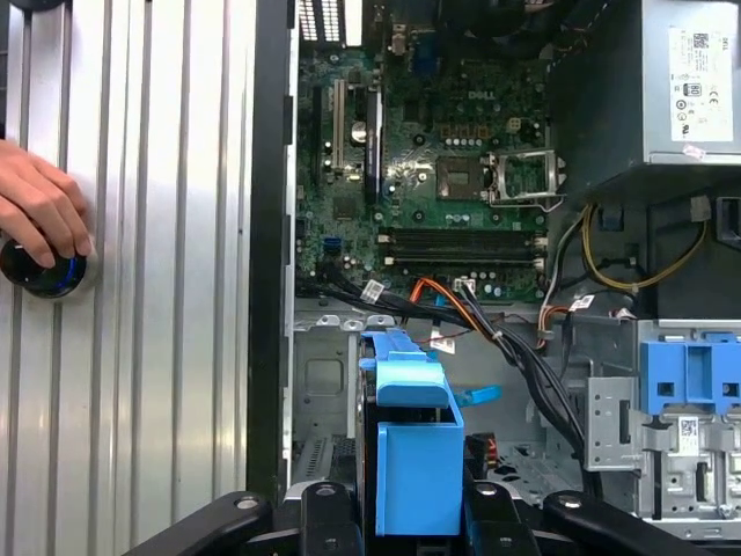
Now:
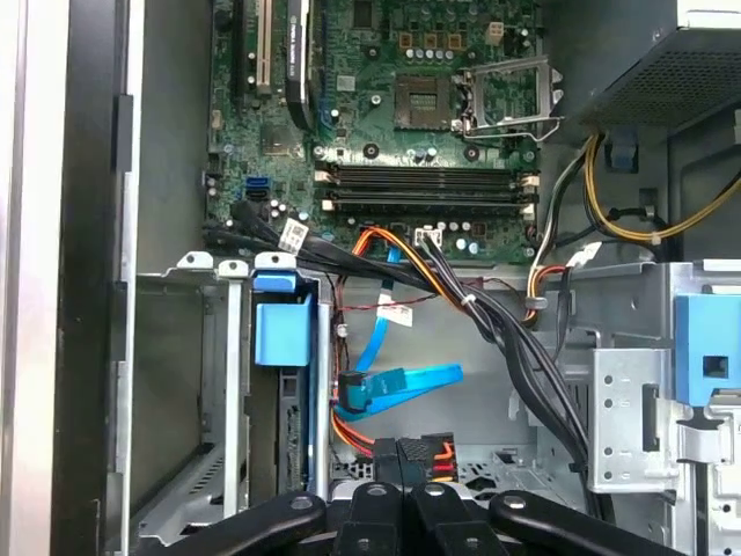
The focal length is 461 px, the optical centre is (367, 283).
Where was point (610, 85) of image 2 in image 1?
[601, 183]
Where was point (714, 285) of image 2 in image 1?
[666, 335]
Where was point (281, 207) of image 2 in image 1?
[352, 262]
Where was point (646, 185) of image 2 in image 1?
[630, 241]
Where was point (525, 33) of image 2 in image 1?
[536, 125]
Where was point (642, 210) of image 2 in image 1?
[626, 260]
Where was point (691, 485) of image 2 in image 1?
[651, 466]
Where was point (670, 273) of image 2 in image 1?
[638, 327]
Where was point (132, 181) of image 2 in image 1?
[290, 270]
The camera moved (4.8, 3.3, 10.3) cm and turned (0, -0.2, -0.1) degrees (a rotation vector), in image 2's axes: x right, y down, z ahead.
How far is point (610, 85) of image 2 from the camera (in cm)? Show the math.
Match in image 1: (601, 183)
Lens distortion: small
Without the rotation = (601, 183) rotated by (0, 0.2, 0.1) degrees = (603, 183)
Shift in y = 183 − 85 = 98 px
Pixels from centre = 183 − 283 = -100 px
Depth = (focal length × move down − pixels from centre × move ahead) ÷ shift = (461 × 3.3 − (-100) × 10.3) ÷ 98 = (1521.3 − (-1030)) ÷ 98 = 2551.3 ÷ 98 = 26.0 cm
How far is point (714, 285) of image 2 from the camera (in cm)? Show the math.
Match in image 1: (666, 335)
Lens distortion: small
Without the rotation = (666, 335) rotated by (0, 0.2, 0.1) degrees = (668, 336)
Shift in y = 336 − 285 = 51 px
Pixels from centre = 336 − 283 = 53 px
Depth = (focal length × move down − pixels from centre × move ahead) ÷ shift = (461 × 3.3 − 53 × 10.3) ÷ 51 = (1521.3 − 545.9) ÷ 51 = 975.4 ÷ 51 = 19.1 cm
